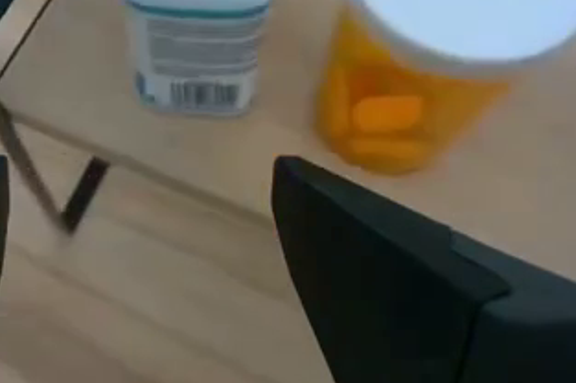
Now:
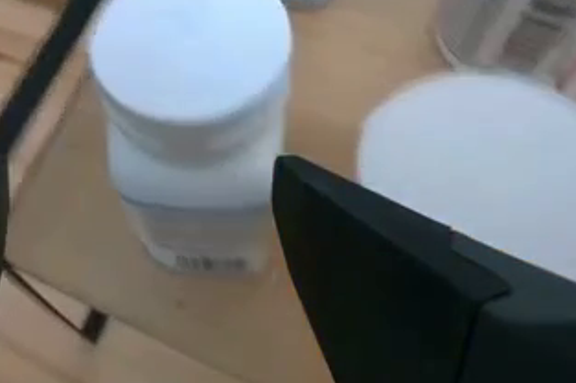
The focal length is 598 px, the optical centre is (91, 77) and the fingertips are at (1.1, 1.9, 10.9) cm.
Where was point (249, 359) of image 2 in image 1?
[235, 186]
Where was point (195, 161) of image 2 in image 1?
out of view
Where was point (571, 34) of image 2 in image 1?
out of view
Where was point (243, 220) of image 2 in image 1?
[241, 27]
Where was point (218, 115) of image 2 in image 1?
out of view
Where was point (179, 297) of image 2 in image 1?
[170, 137]
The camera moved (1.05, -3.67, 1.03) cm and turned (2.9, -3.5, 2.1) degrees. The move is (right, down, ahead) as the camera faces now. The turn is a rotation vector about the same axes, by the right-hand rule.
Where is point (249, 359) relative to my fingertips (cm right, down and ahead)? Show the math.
Same point in image 1: (235, 186)
Lens distortion: small
With the camera's turn undone = (235, 186) rotated by (-2.9, 3.5, -2.1) degrees = (281, 214)
Disparity in y = 214 - 359 = -145 px
Pixels from centre = 214 - 77 = 137 px
Depth = (focal length * move down - pixels from centre * move ahead) / disparity = (598 * (-3.67) - 137 * 1.03) / (-145) = (-2194.66 - 141.11) / (-145) = -2335.77 / (-145) = 16.1 cm
Right of the camera = (x - centre x) * depth / focal length = (249 - 91) * 16.1 / 598 = 4.3 cm
Down from the camera = (y - centre y) * depth / focal length = (359 - 77) * 16.1 / 598 = 7.6 cm
From the fingertips = (right, down, depth) - fingertips = (4.3, 7.6, 16.1) - (1.1, 1.9, 10.9) = (3.2, 5.7, 5.2) cm
Between the fingers? no
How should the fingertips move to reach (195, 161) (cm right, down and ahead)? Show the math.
Same point in image 1: out of view, so can't triangulate
Depth: about 11.9 cm
Right of the camera = (x - centre x) * depth / focal length = (195 - 91) * 11.9 / 598 = 2.1 cm
Down from the camera = (y - centre y) * depth / focal length = (161 - 77) * 11.9 / 598 = 1.7 cm
From the fingertips = (right, down, depth) - fingertips = (2.1, 1.7, 11.9) - (1.1, 1.9, 10.9) = (1.0, -0.2, 1.0) cm
Between the fingers? maybe
